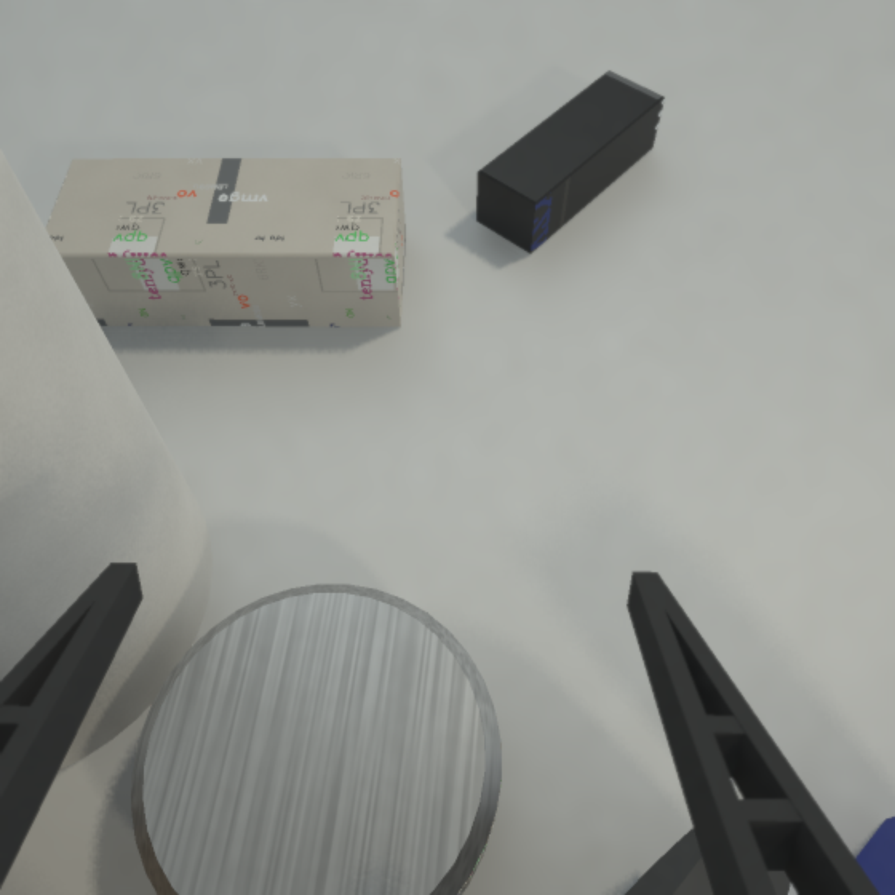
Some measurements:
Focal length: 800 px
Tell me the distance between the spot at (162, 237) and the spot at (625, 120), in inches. 7 inches
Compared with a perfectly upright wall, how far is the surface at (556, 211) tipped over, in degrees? 0°
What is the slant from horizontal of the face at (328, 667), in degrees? 0°
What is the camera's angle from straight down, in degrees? 32°
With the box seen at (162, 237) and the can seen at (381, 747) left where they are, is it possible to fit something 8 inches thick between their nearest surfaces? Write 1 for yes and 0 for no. 0
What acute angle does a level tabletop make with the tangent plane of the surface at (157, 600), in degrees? 89°
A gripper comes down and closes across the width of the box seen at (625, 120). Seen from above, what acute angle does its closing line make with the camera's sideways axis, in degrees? 43°
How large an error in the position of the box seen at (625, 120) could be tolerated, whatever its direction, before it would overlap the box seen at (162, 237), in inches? 1 inch
